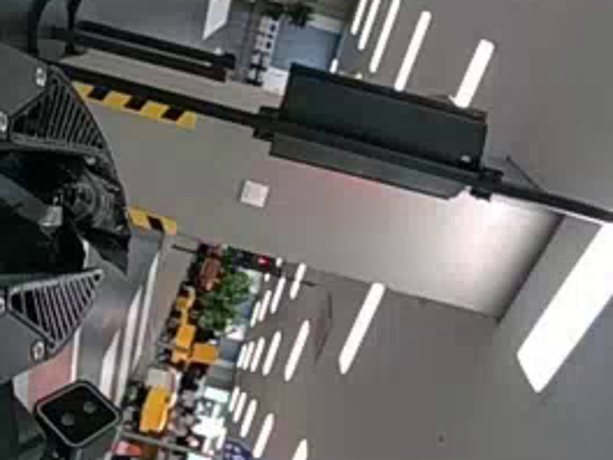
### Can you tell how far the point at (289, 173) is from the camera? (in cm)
245.4 centimetres

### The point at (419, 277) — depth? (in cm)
272.0 centimetres

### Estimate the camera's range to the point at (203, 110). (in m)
1.576 metres

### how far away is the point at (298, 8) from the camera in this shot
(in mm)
9510 millimetres

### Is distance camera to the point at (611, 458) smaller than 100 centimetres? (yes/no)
no

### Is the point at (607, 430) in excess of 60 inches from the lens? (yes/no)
yes

